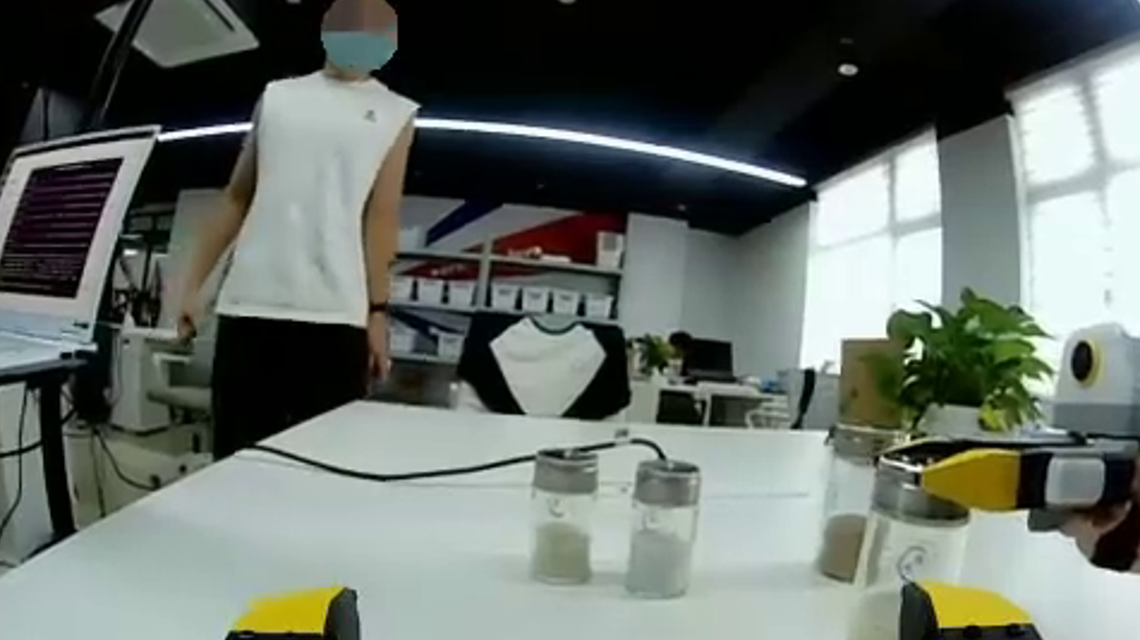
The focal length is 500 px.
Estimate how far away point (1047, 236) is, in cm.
192.3
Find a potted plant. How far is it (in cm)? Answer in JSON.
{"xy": [966, 370], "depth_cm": 79.0}
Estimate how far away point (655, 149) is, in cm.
376.5
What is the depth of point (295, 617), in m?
0.077
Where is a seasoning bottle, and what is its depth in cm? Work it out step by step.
Position in the image: (669, 485)
Edges: (633, 527), (695, 532)
Span in the image = sqrt((695 - 633)^2 + (532 - 527)^2) = 62 px
Real span: about 4.2 cm
Distance from the camera = focal length * real span / span in the image = 500 * 4.2 / 62 = 33.9 cm
